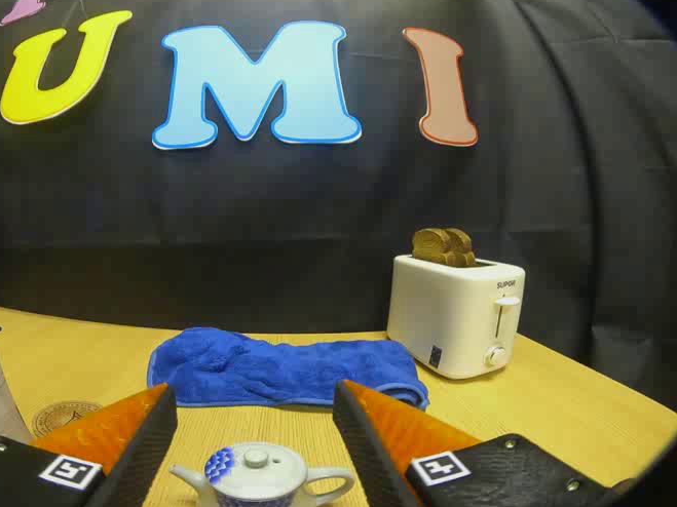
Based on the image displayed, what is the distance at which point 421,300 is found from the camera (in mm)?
378

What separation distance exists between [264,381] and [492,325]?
9.19 inches

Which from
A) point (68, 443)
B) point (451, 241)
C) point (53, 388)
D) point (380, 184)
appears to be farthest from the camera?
point (380, 184)

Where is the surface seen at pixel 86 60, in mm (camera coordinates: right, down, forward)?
(-403, -393, 347)

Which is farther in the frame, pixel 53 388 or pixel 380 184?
pixel 380 184

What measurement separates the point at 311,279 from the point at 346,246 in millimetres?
74

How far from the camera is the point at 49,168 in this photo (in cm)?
35.6

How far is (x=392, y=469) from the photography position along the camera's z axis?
78 mm

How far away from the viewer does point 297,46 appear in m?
0.444

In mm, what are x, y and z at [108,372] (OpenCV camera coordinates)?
(-235, 150, 266)

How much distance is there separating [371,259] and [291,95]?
0.303m

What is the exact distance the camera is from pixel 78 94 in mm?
351

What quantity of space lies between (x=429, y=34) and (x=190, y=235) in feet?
2.100

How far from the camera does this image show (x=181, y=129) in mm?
404

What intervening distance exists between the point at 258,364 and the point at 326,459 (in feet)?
0.460

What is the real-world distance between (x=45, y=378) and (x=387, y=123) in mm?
604

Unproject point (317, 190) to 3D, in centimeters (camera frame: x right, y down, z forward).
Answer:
(-2.7, -10.2, 46.1)

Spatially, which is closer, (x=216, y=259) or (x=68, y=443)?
(x=68, y=443)

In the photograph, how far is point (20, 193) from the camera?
1.140 feet

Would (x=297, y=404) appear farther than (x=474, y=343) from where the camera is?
No

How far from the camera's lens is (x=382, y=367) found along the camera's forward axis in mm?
291

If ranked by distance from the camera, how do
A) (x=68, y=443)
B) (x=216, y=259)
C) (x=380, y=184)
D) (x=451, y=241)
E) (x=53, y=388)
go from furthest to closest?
(x=380, y=184) > (x=216, y=259) > (x=451, y=241) > (x=53, y=388) > (x=68, y=443)

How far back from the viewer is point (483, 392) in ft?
0.937
